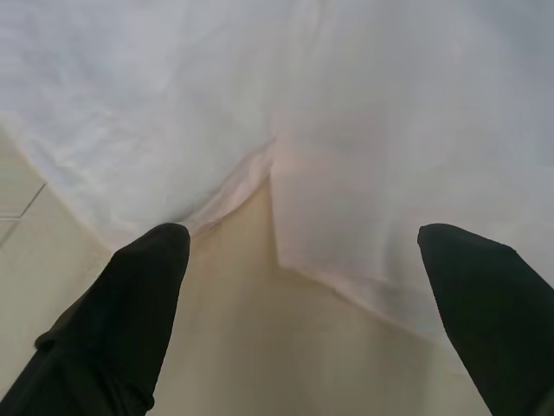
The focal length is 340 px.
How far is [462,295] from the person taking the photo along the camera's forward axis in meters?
0.077

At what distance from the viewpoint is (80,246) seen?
14.9 cm

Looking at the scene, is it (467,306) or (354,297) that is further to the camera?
(354,297)

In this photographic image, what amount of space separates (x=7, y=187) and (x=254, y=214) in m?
0.125

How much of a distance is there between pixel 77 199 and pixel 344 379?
13.8 cm

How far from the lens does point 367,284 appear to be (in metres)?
0.130

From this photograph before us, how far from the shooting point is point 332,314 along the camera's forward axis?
0.129 meters

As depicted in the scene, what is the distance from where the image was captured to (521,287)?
0.211 ft

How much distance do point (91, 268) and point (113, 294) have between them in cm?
9.5

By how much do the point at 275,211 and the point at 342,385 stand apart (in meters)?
0.069

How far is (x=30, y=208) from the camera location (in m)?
0.159

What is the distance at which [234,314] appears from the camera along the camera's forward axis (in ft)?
0.420

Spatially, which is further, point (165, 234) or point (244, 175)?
point (244, 175)

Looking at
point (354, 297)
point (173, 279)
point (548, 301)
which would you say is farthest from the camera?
point (354, 297)

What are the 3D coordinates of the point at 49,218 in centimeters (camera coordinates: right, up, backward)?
(-10.5, -0.5, -15.6)

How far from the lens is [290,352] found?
0.402 ft

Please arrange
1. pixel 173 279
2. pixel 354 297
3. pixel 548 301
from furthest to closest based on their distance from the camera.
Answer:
pixel 354 297, pixel 173 279, pixel 548 301

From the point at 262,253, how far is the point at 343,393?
0.058 meters

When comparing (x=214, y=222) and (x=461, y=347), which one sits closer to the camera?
(x=461, y=347)

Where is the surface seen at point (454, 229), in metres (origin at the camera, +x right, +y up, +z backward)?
(0.046, -0.005, -0.088)

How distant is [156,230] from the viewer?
89 mm

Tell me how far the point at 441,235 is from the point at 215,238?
86 millimetres

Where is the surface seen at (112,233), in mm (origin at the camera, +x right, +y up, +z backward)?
(-72, -11, -150)
